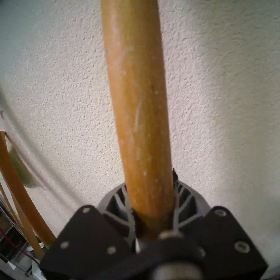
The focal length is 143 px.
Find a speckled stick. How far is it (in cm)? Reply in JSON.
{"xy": [139, 102], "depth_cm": 6.7}
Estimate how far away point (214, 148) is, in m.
0.177
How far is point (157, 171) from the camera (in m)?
0.079
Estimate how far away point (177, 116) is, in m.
0.169
